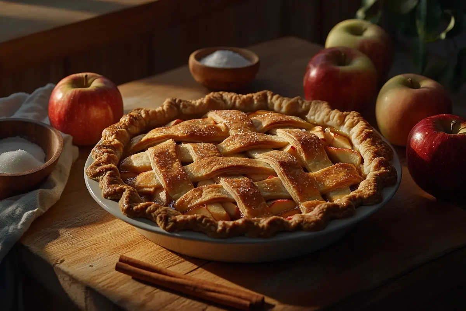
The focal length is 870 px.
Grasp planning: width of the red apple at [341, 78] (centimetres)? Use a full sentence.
To grasp the red apple at [341, 78], the gripper must open about 8.0 centimetres.

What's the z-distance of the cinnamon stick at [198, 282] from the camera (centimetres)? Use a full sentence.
The z-distance from the camera to the cinnamon stick at [198, 282] is 70.0 centimetres.

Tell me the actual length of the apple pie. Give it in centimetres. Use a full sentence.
Physically, the apple pie is about 27.1 centimetres in length.

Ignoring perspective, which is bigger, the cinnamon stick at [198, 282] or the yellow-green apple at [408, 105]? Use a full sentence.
Physically, out of the yellow-green apple at [408, 105] and the cinnamon stick at [198, 282], the larger is the cinnamon stick.

